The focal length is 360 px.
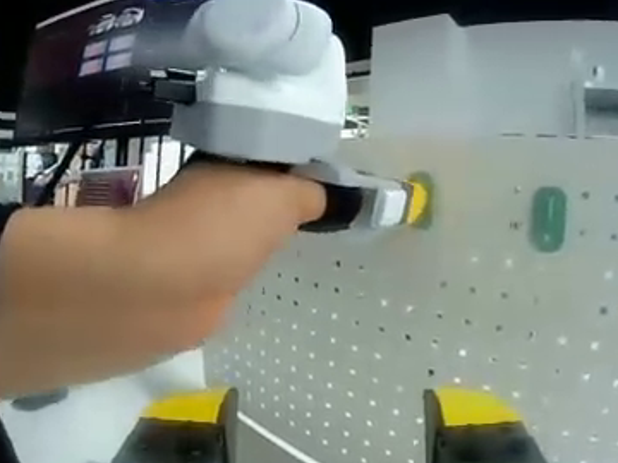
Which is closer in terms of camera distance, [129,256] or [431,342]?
[129,256]

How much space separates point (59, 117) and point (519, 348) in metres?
0.940

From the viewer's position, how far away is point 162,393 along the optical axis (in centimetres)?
50.0

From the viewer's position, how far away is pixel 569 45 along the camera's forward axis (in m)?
1.864

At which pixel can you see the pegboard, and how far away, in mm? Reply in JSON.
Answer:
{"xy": [579, 348], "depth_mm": 194}

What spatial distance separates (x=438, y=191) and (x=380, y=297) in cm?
10.4

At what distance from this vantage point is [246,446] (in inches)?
15.83

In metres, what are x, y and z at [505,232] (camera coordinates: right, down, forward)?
(0.140, 0.001, 0.232)

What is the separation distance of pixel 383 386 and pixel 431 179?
0.621 feet

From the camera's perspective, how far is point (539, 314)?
216mm

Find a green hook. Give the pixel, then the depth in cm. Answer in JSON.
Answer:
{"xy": [546, 218], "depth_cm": 21.1}

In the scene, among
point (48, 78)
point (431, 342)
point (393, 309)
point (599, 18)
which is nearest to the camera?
point (431, 342)

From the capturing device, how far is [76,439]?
1.122ft

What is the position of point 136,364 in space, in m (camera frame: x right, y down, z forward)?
(-0.070, 0.054, 0.129)

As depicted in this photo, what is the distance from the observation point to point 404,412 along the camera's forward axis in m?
0.293

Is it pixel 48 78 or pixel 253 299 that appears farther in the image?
pixel 48 78

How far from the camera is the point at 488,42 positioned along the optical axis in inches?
90.25

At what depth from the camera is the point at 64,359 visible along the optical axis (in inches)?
4.39

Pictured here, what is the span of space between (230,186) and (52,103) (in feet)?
2.805
